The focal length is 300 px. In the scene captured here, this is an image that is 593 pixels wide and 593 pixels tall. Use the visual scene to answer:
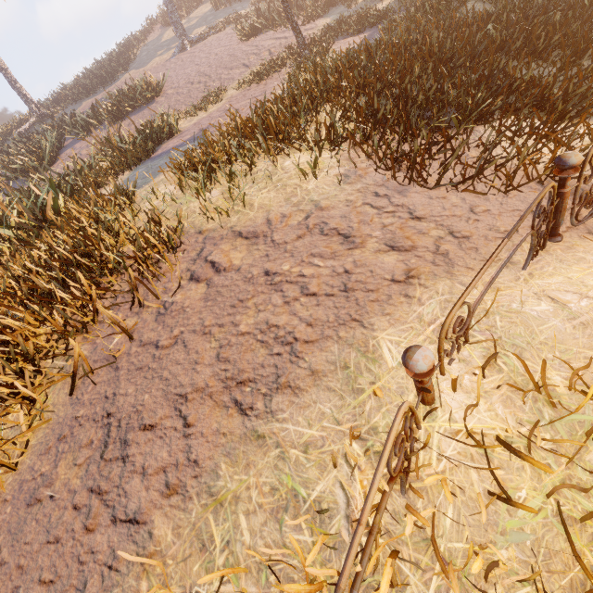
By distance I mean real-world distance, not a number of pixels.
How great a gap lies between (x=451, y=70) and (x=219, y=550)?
6.47 metres

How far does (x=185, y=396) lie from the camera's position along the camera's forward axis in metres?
2.14

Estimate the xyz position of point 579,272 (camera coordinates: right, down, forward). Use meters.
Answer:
(2.14, -0.18, 2.24)

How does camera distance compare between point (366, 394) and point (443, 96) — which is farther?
point (443, 96)

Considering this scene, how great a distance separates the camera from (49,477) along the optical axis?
2.07 metres

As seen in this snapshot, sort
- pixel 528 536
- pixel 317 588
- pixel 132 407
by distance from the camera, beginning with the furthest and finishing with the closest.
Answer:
pixel 132 407 → pixel 528 536 → pixel 317 588

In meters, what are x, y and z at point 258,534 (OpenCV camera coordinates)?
(-0.21, 1.32, 1.65)

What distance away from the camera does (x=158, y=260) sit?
3510 millimetres

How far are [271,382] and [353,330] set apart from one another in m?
0.70

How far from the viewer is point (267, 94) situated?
8.48 metres

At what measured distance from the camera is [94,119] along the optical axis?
1579 cm

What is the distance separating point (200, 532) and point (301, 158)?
4.16 m

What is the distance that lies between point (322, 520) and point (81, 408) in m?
2.06

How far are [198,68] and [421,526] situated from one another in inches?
789

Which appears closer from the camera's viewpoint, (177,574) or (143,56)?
(177,574)

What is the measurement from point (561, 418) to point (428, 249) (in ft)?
5.20

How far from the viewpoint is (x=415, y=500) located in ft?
5.21

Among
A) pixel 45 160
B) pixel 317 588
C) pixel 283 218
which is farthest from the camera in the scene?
pixel 45 160

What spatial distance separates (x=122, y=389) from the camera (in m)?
2.37

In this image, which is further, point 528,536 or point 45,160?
point 45,160

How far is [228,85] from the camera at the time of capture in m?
12.9

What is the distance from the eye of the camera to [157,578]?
5.34 ft

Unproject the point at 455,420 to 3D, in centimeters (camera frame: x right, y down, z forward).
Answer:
(94, 73, 175)
